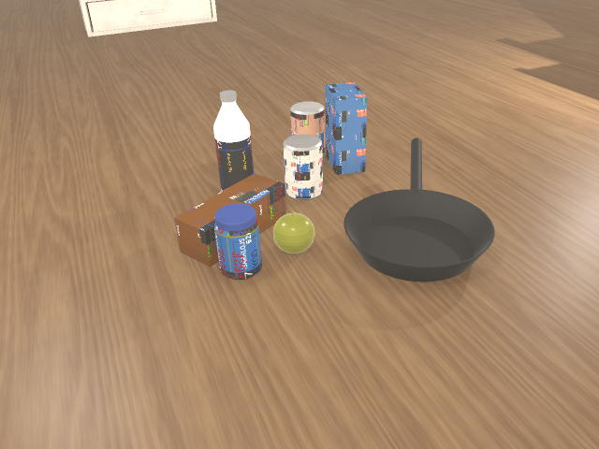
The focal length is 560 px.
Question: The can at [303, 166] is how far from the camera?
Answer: 103.8cm

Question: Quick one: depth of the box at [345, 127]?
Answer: 111.3cm

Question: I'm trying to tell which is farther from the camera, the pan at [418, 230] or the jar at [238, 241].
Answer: the pan

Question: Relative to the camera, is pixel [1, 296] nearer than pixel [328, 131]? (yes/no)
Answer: yes

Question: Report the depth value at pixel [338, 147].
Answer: 113.3cm

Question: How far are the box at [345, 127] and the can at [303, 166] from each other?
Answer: 14.3cm

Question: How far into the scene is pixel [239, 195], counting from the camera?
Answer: 95.9cm

